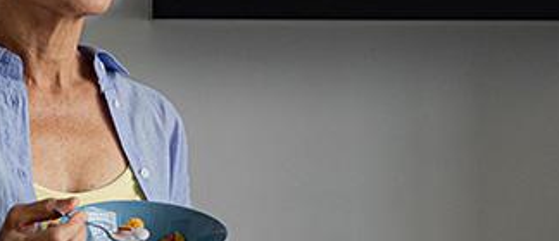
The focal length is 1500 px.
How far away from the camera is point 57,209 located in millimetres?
1224

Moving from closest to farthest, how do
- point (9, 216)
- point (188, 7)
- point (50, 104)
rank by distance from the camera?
1. point (9, 216)
2. point (50, 104)
3. point (188, 7)

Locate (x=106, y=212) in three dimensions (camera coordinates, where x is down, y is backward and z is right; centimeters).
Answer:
(8, -135, -16)

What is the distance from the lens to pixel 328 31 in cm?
230

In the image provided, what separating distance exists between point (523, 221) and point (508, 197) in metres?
0.04

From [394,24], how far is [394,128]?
6.2 inches

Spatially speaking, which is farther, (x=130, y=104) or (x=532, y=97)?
(x=532, y=97)

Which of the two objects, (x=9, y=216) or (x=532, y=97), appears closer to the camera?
(x=9, y=216)

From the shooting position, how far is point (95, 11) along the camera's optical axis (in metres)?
1.41

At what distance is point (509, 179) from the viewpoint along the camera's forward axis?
2328mm

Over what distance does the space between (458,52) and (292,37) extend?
0.83 ft

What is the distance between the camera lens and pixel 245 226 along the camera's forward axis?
7.57 ft

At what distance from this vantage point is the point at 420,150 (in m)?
2.31

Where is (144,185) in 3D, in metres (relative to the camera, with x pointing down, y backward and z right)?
(0.06, -1.46, -0.13)

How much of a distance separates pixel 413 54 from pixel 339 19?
0.25 metres

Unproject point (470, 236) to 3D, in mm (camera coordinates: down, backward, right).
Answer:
(178, -2330, 292)

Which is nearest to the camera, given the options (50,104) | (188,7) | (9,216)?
(9,216)

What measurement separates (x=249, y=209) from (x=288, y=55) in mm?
243

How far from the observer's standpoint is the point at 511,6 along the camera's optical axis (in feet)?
6.87

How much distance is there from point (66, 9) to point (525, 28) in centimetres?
108

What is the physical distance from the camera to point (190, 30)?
2.28 meters

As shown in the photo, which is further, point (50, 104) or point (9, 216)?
point (50, 104)

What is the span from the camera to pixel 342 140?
231cm
